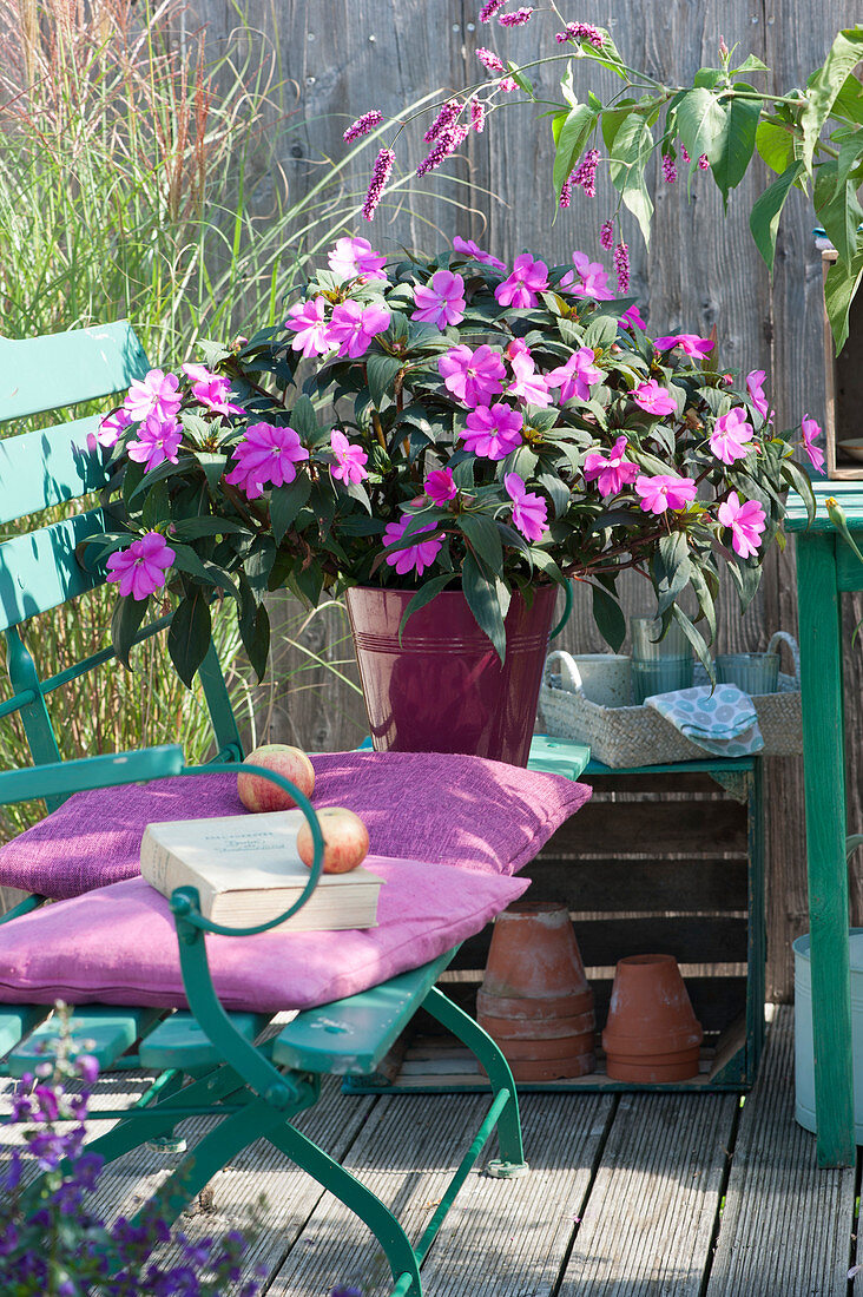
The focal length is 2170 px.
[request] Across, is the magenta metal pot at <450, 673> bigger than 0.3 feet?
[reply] yes
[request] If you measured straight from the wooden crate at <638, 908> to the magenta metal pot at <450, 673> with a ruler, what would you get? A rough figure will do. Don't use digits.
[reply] two feet
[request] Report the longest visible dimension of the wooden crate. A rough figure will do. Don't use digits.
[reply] two feet
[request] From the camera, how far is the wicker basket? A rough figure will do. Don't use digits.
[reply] eight feet
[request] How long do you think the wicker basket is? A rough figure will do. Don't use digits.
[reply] one foot
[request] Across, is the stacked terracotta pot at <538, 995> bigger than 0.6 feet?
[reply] no
